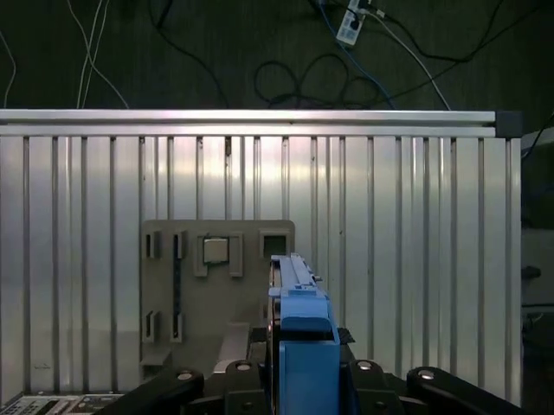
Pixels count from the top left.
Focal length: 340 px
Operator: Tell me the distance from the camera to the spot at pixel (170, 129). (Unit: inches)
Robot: 18.7 in.
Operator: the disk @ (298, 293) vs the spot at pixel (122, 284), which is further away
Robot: The spot at pixel (122, 284).
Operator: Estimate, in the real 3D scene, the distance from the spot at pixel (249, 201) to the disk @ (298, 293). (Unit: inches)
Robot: 13.6 in.
